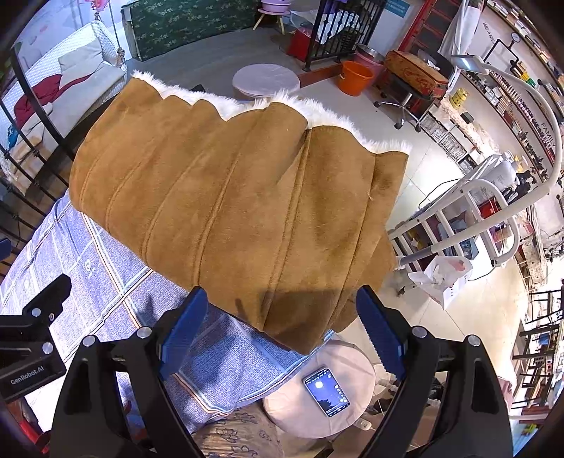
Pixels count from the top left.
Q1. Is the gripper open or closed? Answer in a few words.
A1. It is open.

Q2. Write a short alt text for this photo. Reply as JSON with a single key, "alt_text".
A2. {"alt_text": "Overhead view of a cluttered room, with black gripper fingers above a brown suede item with white fleece edging on a blue and white patterned cloth."}

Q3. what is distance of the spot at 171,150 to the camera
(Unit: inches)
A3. 8.3 inches from the camera.

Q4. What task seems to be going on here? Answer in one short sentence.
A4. The gripper seems to be handling or folding a brown suede item with a fleecy edge.

